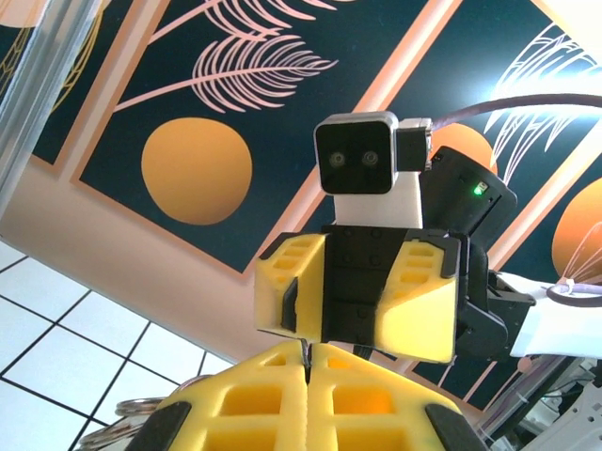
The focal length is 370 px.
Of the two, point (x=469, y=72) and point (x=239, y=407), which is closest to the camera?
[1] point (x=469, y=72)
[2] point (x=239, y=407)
2
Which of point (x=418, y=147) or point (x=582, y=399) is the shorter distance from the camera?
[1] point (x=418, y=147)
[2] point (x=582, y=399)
1
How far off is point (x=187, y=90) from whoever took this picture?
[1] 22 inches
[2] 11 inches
1
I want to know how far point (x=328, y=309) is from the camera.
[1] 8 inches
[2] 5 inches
1
